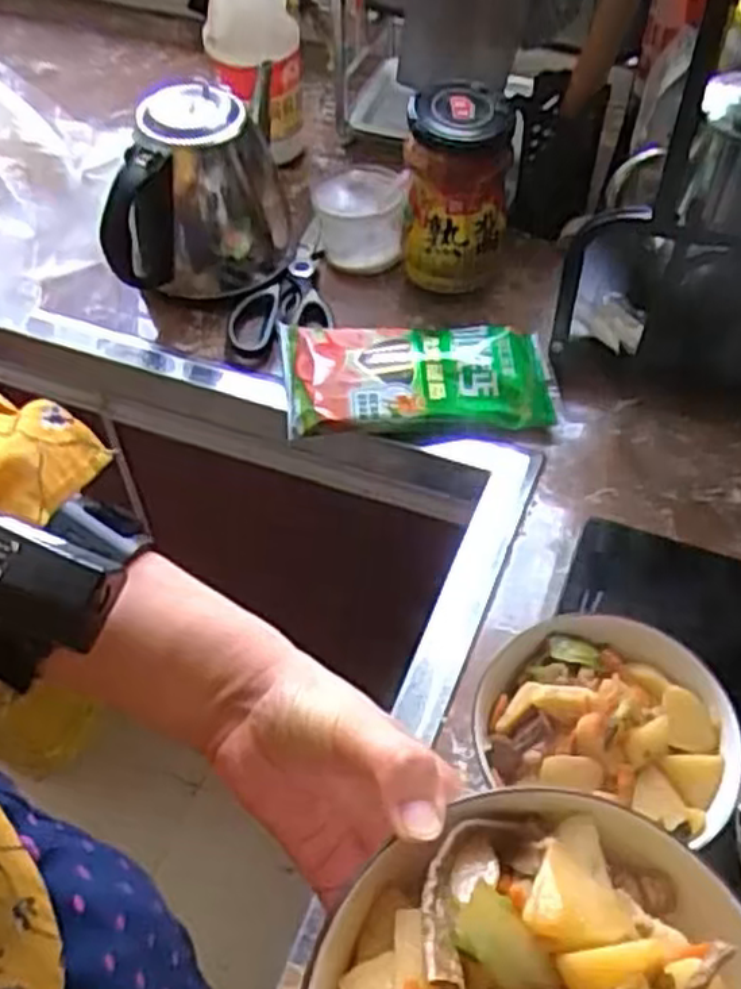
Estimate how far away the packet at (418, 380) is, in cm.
72.2
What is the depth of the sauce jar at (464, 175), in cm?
74.7
